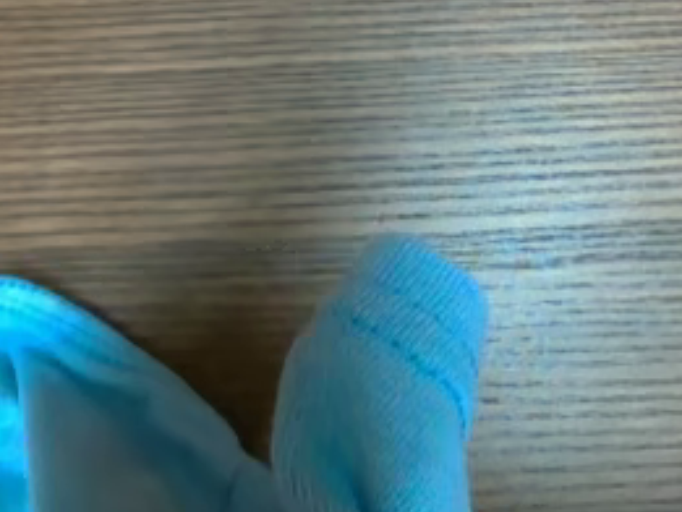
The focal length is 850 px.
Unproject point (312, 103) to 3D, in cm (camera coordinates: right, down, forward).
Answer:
(-0.7, -3.8, 21.5)

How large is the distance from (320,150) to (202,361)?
60mm

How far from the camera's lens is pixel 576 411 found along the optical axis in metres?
0.211

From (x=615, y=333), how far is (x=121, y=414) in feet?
0.402

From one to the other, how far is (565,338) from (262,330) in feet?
0.251

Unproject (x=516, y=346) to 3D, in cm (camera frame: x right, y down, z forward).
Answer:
(4.5, 2.3, 21.2)

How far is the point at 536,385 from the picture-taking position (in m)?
0.212

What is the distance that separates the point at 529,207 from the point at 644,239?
31mm

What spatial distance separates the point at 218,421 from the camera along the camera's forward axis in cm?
20.5

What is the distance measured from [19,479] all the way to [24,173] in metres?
0.074

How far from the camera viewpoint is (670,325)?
0.211 meters

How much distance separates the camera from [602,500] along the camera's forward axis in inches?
8.28

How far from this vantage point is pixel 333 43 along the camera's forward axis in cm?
21.5

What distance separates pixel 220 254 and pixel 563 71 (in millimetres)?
97

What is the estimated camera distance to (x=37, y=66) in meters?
0.216

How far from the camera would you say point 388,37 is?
215 mm

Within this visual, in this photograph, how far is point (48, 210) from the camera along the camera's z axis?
21.5 cm

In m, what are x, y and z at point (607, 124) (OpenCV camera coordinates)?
(0.068, -0.033, 0.213)
